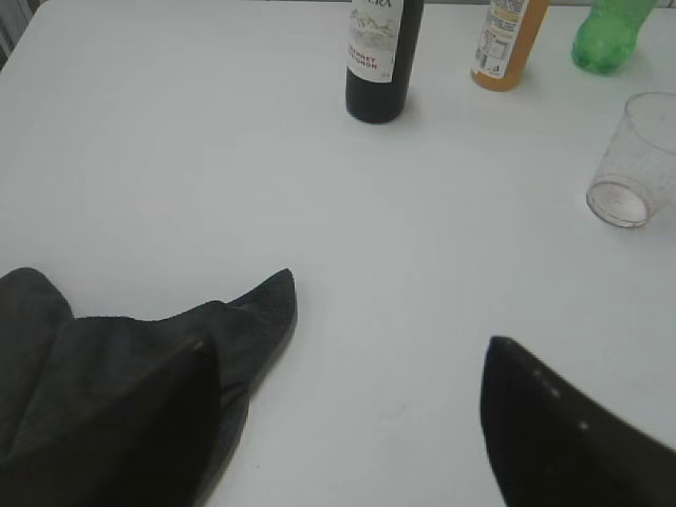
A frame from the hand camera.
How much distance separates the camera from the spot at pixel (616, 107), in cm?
Approximately 53.5 cm
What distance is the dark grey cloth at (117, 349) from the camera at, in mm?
Approximately 297 mm
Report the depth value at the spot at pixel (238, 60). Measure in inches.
Approximately 20.2 in
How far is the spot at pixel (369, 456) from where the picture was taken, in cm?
Approximately 28.7 cm
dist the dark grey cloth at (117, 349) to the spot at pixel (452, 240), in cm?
Approximately 24.1 cm
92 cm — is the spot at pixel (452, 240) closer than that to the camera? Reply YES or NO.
YES
